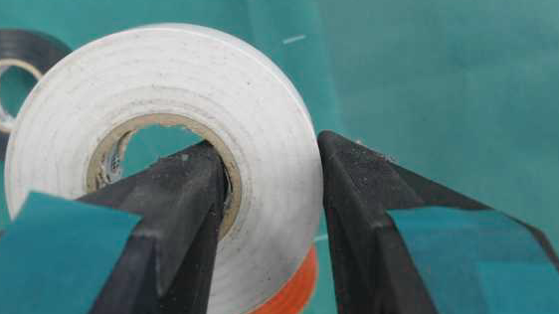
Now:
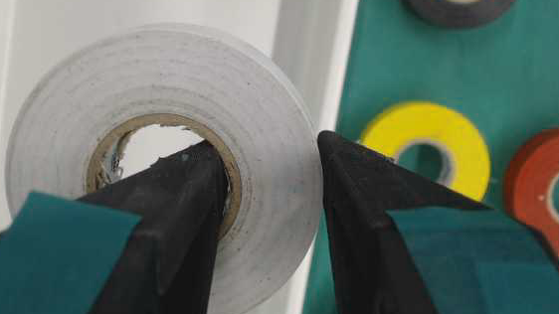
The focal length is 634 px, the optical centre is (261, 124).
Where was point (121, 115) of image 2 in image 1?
moved
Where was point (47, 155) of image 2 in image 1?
moved
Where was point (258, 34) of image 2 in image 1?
out of view
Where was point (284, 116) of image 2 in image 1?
moved
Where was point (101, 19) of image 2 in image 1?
out of view
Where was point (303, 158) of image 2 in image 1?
moved
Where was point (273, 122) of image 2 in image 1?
moved
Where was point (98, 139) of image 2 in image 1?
moved
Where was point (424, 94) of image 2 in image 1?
hidden
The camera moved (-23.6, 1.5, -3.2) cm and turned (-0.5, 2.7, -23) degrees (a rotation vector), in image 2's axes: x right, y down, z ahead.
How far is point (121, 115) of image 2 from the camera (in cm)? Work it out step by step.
Match in image 1: it moved, so can't triangulate
Depth ~ 14.2 cm
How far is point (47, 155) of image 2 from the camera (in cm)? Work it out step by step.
Match in image 1: it moved, so can't triangulate
Depth ~ 14.5 cm
